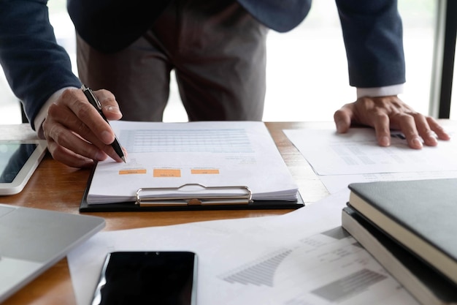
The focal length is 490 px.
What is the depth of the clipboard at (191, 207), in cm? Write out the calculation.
Opposite edges: (83, 194), (301, 196)
Actual size: about 30.0 cm
Size in the image = sqrt((301 - 83)^2 + (196 - 194)^2) = 218 px
Distance = focal length * actual size / size in the image = 490 * 30.0 / 218 = 67.4 cm
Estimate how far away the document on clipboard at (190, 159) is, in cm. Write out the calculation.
Opposite edges: (86, 190), (298, 190)
Actual size: about 32.7 cm
Size in the image = 298 - 86 = 212 px
Distance = focal length * actual size / size in the image = 490 * 32.7 / 212 = 75.6 cm
